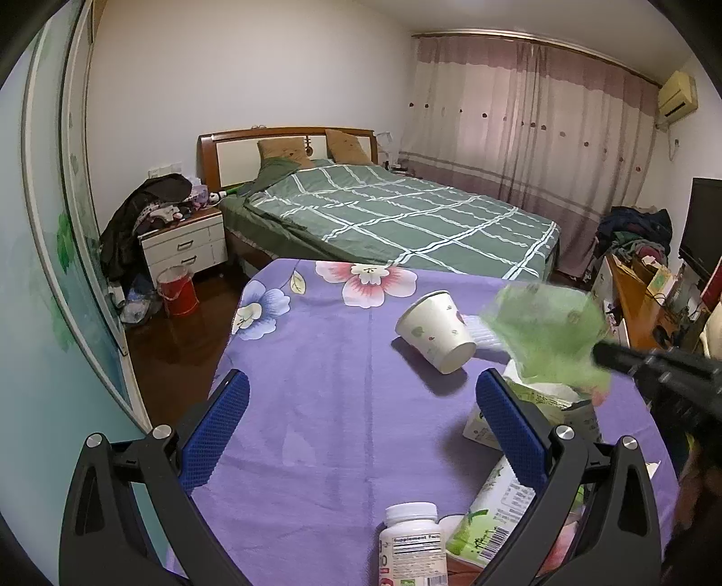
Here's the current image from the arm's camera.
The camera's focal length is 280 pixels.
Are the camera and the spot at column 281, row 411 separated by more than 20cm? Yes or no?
yes
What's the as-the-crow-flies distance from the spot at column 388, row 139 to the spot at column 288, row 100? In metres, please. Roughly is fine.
about 1.30m
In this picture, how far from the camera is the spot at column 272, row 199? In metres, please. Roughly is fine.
about 1.57m
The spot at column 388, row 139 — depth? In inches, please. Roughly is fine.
about 110in
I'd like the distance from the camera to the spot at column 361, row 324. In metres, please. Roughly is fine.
about 0.38m
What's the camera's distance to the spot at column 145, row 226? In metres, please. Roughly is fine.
about 1.27m
